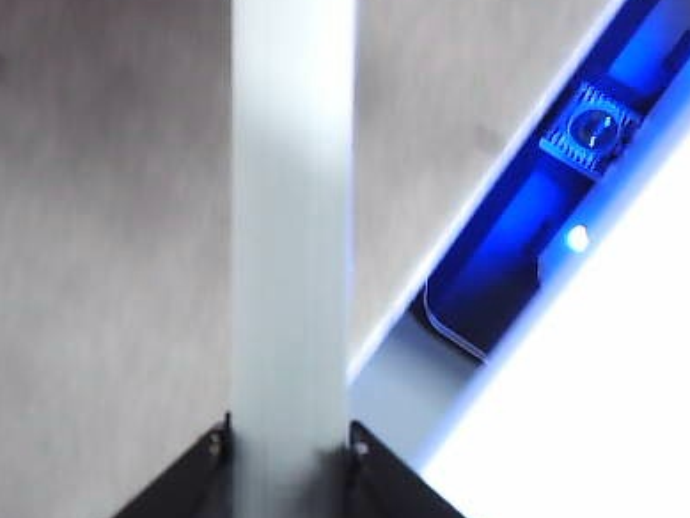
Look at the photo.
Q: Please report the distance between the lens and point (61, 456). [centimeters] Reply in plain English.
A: That's 27.6 cm.
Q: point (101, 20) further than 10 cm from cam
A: Yes
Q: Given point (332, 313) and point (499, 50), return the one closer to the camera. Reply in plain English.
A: Point (332, 313), by the look of it.
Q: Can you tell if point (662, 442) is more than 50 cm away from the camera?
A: No
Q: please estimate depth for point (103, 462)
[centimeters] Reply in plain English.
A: I'd estimate 27.6 cm.
